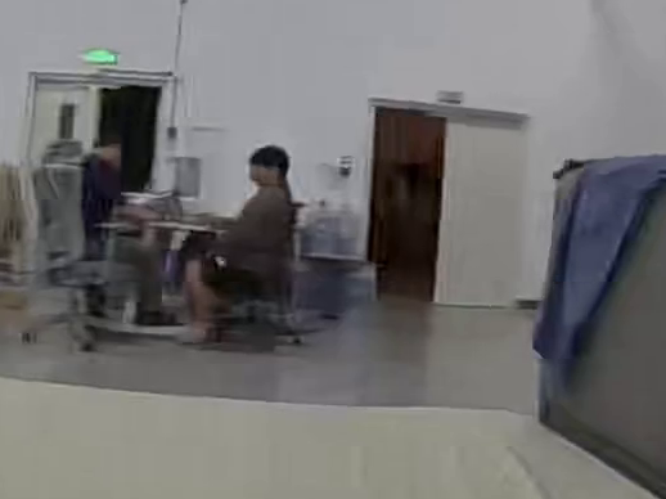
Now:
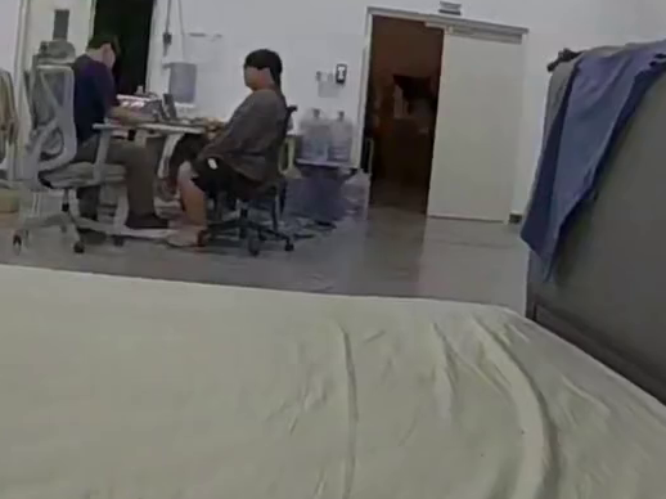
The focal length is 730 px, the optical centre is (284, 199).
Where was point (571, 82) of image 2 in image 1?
[577, 196]
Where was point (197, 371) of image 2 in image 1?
[222, 497]
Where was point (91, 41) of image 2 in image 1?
[98, 138]
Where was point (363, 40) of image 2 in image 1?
[366, 131]
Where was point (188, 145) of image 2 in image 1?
[195, 243]
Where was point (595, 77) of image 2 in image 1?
[601, 194]
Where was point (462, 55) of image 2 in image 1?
[464, 144]
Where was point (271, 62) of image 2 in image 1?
[278, 158]
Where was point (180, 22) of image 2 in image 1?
[184, 116]
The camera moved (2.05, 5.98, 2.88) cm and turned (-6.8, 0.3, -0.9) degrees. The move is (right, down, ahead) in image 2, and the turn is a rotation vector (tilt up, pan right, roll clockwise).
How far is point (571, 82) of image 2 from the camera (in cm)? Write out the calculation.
Same point in image 1: (577, 196)
Lens distortion: too large to triangulate
Depth ~ 126.5 cm
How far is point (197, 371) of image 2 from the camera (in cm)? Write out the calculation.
Same point in image 1: (222, 497)
Lens distortion: too large to triangulate
Depth ~ 92.1 cm
